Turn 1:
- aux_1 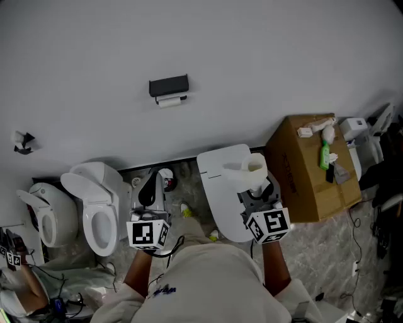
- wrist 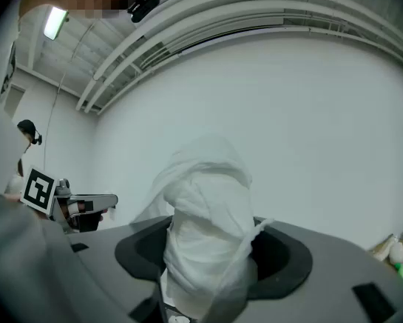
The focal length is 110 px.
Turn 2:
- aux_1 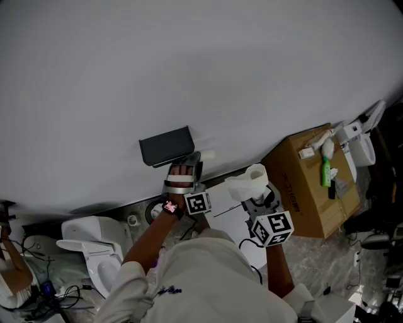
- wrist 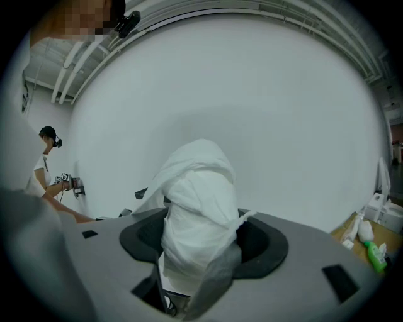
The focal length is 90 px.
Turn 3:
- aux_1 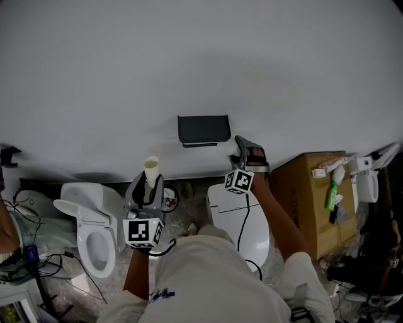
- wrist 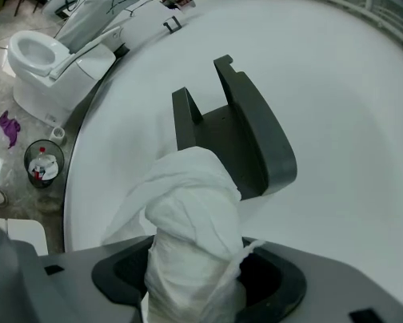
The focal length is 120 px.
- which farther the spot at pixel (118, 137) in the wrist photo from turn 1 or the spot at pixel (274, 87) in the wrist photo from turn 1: The spot at pixel (118, 137) in the wrist photo from turn 1.
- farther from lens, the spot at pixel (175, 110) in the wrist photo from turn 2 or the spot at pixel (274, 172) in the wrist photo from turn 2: The spot at pixel (175, 110) in the wrist photo from turn 2.
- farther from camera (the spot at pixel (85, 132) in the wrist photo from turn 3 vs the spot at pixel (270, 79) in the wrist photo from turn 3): The spot at pixel (85, 132) in the wrist photo from turn 3.
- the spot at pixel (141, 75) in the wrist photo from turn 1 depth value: 43 inches.
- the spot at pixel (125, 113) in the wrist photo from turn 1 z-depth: 47 inches.
